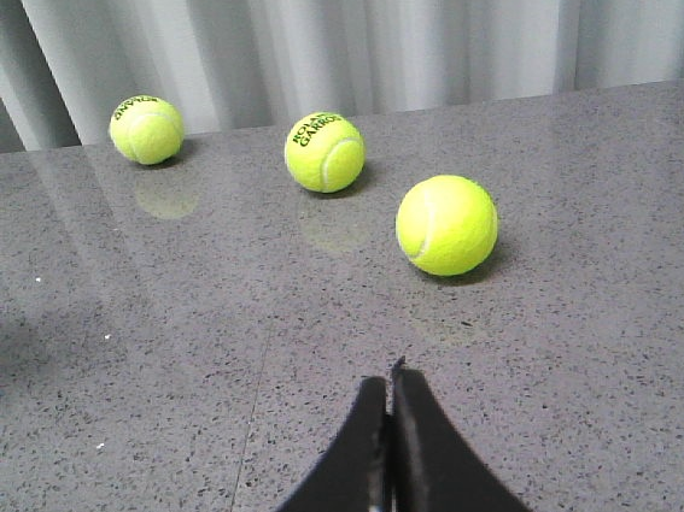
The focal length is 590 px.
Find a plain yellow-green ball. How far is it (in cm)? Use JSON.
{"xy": [446, 216], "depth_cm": 36.7}
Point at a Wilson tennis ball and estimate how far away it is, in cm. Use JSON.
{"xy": [326, 146], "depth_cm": 47.7}
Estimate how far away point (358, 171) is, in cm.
51.1
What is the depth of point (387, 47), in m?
0.640
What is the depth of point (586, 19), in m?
0.633
